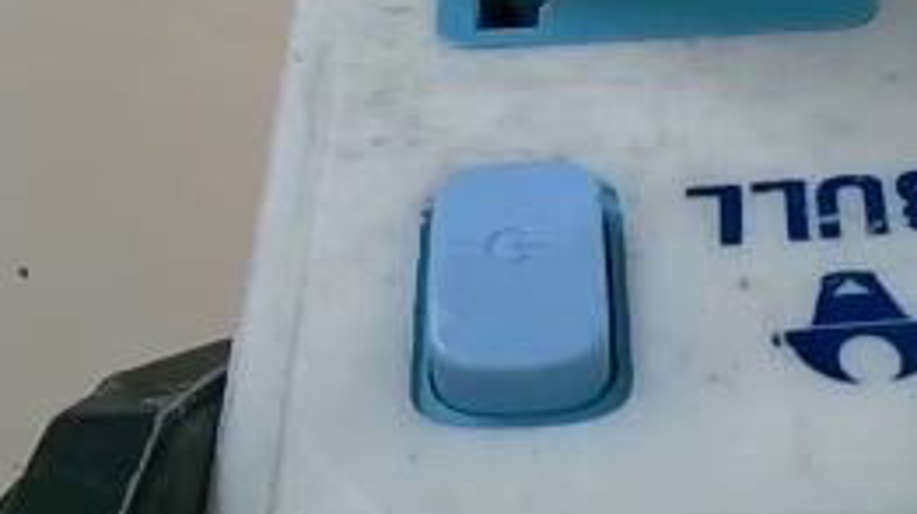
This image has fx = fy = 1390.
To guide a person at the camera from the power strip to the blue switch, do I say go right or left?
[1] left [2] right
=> [1]
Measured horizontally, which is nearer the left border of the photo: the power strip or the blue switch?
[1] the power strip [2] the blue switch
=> [2]
